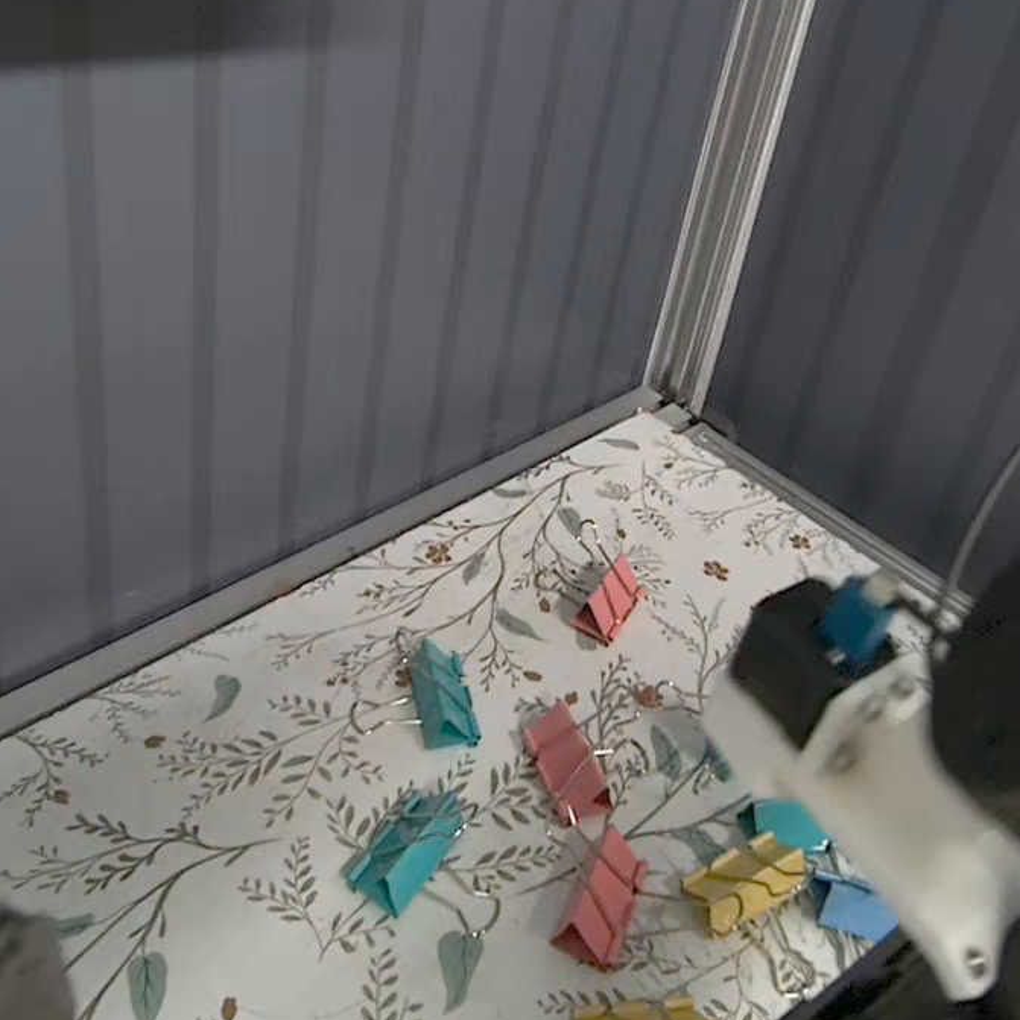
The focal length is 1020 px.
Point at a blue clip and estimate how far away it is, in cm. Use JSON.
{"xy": [406, 848], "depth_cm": 43.0}
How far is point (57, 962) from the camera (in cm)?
9.7
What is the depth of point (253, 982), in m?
0.389
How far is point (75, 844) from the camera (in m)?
0.421
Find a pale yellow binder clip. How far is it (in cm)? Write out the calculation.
Position in the image: (751, 880)
Edge pixels: (704, 910), (797, 850)
Apparent span = √((797 - 704)² + (910 - 850)²) = 111 px
Actual span ≈ 5.0 cm
Depth = focal length · actual span / apparent span = 1020 · 5.0 / 111 = 45.9 cm
